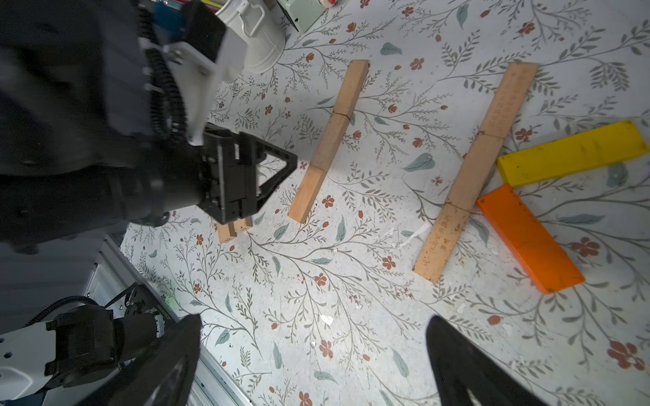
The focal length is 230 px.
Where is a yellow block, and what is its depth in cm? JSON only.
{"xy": [563, 154], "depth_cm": 20.1}
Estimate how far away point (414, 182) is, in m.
0.267
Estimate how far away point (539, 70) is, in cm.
23.3
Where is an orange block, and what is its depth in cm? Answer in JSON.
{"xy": [554, 274], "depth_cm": 18.9}
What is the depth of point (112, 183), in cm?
13.0
